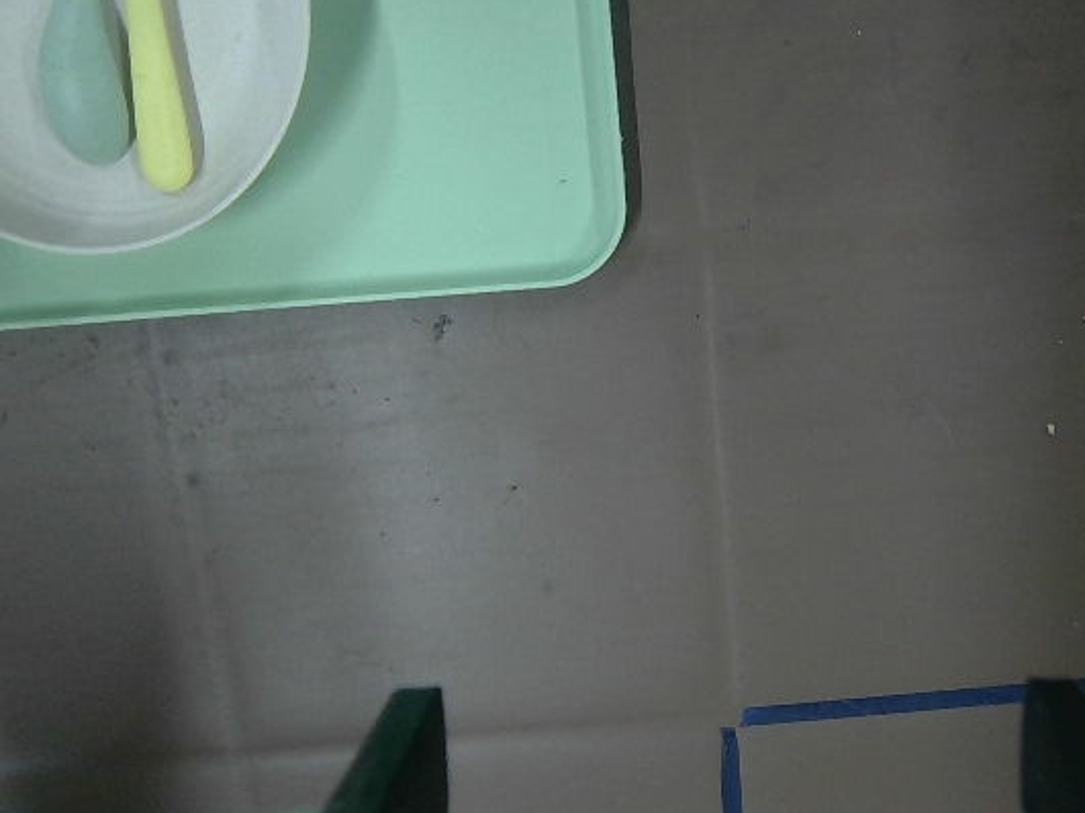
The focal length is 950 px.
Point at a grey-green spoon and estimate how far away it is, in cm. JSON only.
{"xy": [84, 86], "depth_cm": 40.3}
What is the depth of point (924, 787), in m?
0.487
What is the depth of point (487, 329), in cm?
43.1
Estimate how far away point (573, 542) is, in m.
0.454
